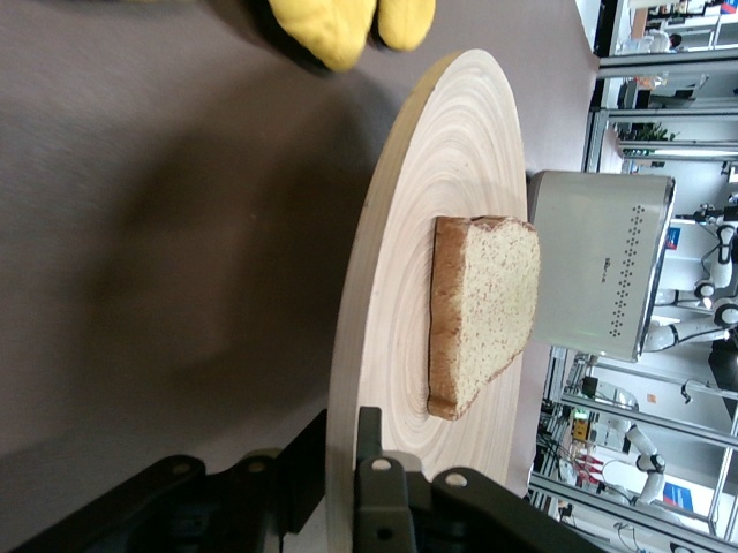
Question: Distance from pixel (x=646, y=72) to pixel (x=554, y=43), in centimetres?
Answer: The distance is about 52.3 cm.

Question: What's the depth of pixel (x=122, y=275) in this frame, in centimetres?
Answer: I'd say 13.5 cm.

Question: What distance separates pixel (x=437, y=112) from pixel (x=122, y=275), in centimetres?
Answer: About 13.7 cm, straight-line.

